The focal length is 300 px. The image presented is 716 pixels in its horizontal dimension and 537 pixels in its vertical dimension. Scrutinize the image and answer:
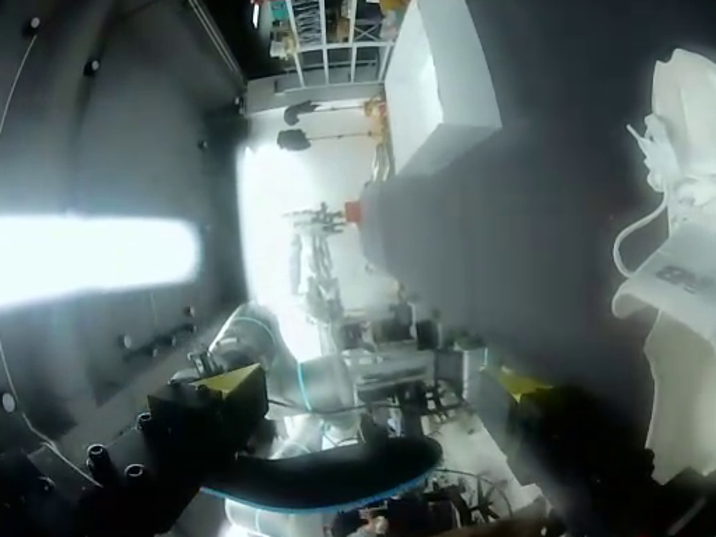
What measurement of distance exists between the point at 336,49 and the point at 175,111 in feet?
8.637

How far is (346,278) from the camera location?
4397 mm

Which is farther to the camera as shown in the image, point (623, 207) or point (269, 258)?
point (269, 258)

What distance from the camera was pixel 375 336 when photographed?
4.009 metres

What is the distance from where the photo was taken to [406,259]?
4.094ft

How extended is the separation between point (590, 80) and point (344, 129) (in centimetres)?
486.2

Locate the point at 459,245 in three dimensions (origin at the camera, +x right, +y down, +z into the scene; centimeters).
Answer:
(22.7, -5.2, 63.7)

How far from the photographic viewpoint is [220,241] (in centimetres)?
461.1

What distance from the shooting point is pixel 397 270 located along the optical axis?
1.461m

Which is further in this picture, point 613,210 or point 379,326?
point 379,326

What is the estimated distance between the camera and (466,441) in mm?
2576

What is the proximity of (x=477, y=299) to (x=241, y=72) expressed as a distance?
226.53 inches

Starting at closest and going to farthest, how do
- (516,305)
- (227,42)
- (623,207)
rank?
(623,207)
(516,305)
(227,42)

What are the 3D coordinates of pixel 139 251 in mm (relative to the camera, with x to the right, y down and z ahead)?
(-2497, -188, 2685)

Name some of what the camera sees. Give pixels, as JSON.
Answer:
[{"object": "shoe", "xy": [708, 248]}]

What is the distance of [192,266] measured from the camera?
12.748 ft

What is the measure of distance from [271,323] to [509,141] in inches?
19.22

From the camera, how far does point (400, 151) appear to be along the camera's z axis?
2.105 ft
